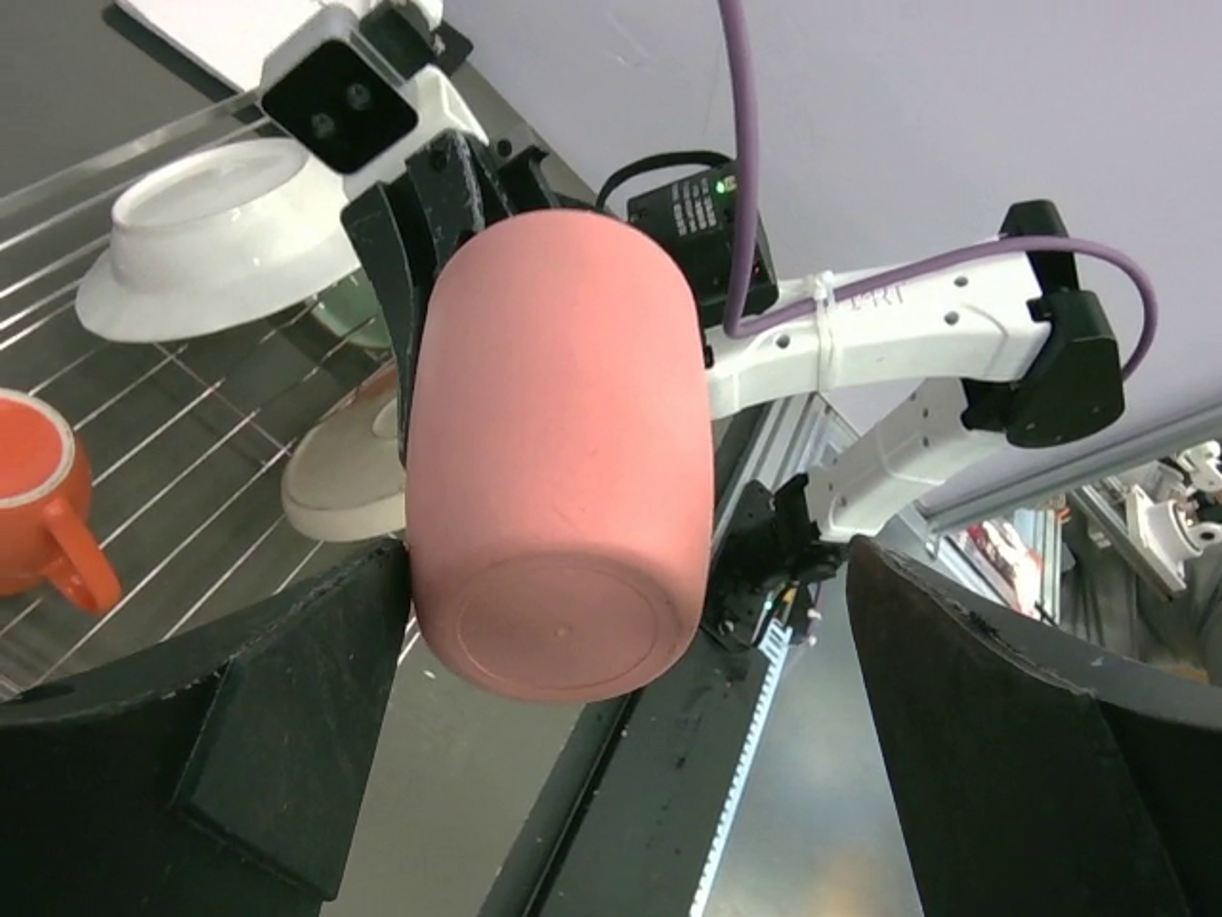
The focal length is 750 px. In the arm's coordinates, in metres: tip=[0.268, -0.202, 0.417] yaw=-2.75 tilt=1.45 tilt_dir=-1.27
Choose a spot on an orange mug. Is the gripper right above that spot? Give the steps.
Orange mug: at (48, 543)
Spot straight below the gripper: (625, 555)
Gap right in the picture ≈ -0.129 m
Gap up in the picture ≈ 0.084 m
Picture right, in the arm's axes = (cos(yaw), sin(yaw)) = (cos(-2.75), sin(-2.75)) = (-0.924, -0.382)
Picture up, in the arm's axes = (-sin(yaw), cos(yaw)) = (0.382, -0.924)
Move = gap right × picture right + gap up × picture up = -0.129 × (-0.924, -0.382) + 0.084 × (0.382, -0.924) = (0.151, -0.028) m
Goal = tip + move = (0.268, -0.202) + (0.151, -0.028) = (0.419, -0.230) m
Length of the move = √(0.151² + (-0.028)²) = 0.154 m
Lined up (within 0.02 m)? 0.154 ≥ 0.02, so no
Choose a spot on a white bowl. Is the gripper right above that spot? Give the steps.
White bowl: at (226, 237)
Spot straight below the gripper: (625, 555)
Gap right in the picture ≈ -0.103 m
Gap up in the picture ≈ 0.249 m
Picture right, in the arm's axes = (cos(yaw), sin(yaw)) = (cos(-2.75), sin(-2.75)) = (-0.924, -0.382)
Picture up, in the arm's axes = (-sin(yaw), cos(yaw)) = (0.382, -0.924)
Move = gap right × picture right + gap up × picture up = -0.103 × (-0.924, -0.382) + 0.249 × (0.382, -0.924) = (0.190, -0.191) m
Goal = tip + move = (0.268, -0.202) + (0.190, -0.191) = (0.458, -0.393) m
Length of the move = √(0.190² + (-0.191)²) = 0.269 m
Lined up (within 0.02 m)? 0.269 ≥ 0.02, so no
